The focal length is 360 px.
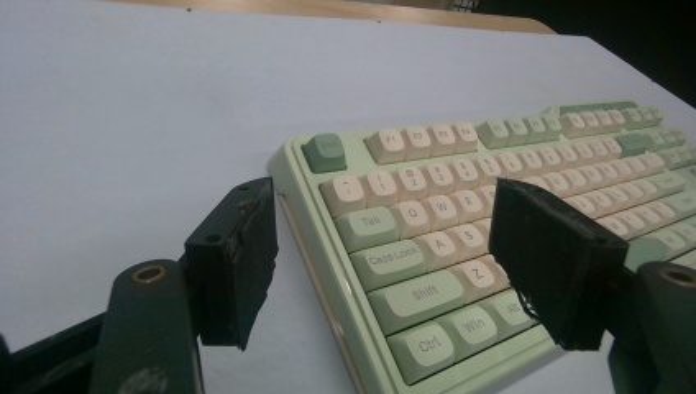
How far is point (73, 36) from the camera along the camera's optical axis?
0.818 ft

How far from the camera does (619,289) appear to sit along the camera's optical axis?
68mm

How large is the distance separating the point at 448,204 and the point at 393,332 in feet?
0.244

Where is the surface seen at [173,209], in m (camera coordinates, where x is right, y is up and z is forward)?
(-0.088, -0.006, 0.179)

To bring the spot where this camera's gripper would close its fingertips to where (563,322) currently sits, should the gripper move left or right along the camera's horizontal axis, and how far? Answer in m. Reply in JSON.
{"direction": "right", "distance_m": 0.035}

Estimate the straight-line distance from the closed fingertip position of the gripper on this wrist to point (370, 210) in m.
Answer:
0.055

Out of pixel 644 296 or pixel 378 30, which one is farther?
pixel 378 30

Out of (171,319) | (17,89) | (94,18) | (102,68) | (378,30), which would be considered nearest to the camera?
(171,319)

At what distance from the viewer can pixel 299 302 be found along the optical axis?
16.3 centimetres

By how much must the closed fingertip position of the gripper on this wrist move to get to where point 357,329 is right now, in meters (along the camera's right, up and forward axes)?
(-0.006, -0.050, 0.027)

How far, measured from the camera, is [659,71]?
1.999 feet

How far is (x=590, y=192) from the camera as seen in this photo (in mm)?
227

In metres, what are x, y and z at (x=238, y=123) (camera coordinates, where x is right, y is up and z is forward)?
(-0.071, 0.048, 0.233)

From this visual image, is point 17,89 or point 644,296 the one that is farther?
point 17,89

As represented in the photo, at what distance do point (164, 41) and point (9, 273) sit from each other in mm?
200

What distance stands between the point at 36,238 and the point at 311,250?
0.118m

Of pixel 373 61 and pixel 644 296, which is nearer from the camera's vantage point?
pixel 644 296

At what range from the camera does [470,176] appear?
19.9cm

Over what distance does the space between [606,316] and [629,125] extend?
0.311 m

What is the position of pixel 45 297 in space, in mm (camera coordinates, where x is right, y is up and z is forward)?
(-119, -40, 139)

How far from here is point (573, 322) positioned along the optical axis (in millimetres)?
73

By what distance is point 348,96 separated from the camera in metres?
0.287

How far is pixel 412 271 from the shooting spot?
0.154m

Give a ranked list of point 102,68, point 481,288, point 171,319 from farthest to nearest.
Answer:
1. point 102,68
2. point 481,288
3. point 171,319

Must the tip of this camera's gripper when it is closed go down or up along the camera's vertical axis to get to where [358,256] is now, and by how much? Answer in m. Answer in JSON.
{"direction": "down", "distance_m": 0.024}
